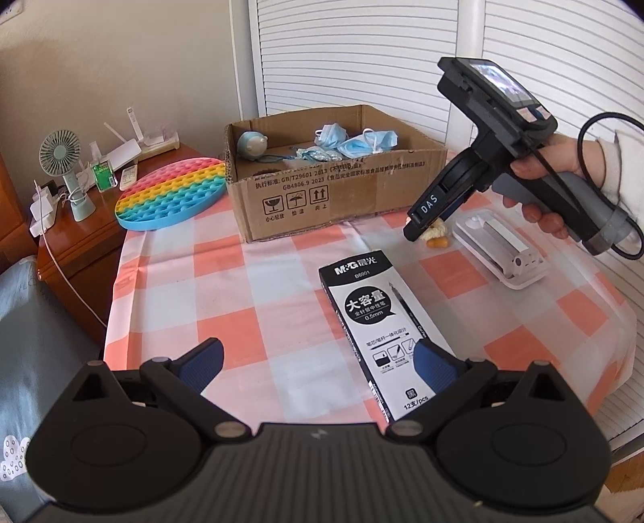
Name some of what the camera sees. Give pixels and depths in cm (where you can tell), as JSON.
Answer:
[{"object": "small fan", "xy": [65, 169]}, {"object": "scrunchie", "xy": [437, 231], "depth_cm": 31.5}, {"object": "black-and-white pen box", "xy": [372, 330], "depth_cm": 21.6}, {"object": "wooden cabinet", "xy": [73, 241], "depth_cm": 45.4}, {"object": "white holder", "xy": [501, 252], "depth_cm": 27.4}, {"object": "rainbow pop-it mat", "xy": [171, 193], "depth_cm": 40.4}]

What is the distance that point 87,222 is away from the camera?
498 mm

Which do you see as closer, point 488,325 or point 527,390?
point 527,390

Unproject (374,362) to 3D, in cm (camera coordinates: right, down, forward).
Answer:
(3.9, 6.4, 19.8)

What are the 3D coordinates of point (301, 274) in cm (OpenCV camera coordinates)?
(-1.7, 0.4, 29.1)

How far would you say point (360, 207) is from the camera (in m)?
0.34

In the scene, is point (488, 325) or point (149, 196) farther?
point (149, 196)

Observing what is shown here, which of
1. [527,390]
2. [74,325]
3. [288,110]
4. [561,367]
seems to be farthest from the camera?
[288,110]

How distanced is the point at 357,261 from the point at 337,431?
21.4 cm

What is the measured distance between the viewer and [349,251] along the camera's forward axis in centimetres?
31.0

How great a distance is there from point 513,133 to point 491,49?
393mm

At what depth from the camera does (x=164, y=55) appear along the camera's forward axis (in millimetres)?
660

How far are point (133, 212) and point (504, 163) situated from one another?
45.4cm

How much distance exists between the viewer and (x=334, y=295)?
24.4 centimetres

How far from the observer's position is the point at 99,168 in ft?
1.81

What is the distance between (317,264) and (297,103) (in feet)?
2.43

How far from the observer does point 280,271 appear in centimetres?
29.5

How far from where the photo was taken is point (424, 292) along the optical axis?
265mm
